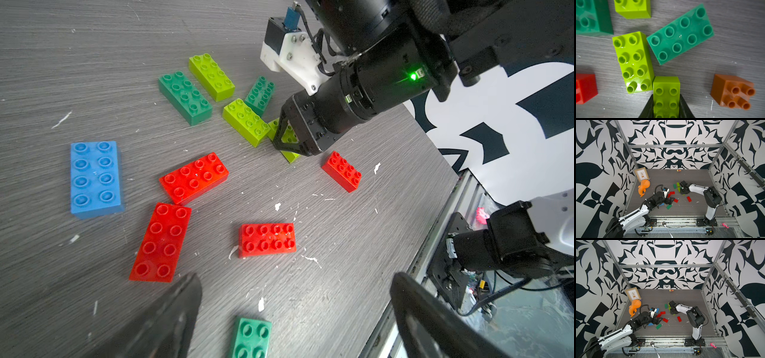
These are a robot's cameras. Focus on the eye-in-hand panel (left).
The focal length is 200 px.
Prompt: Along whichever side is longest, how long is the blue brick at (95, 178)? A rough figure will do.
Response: 7cm.

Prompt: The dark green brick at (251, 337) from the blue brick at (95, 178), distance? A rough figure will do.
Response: 19cm.

